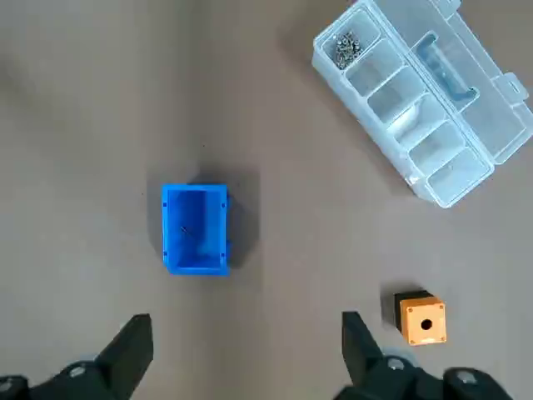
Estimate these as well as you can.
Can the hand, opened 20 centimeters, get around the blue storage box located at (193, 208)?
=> Yes
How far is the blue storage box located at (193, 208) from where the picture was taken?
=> 63.9 centimeters
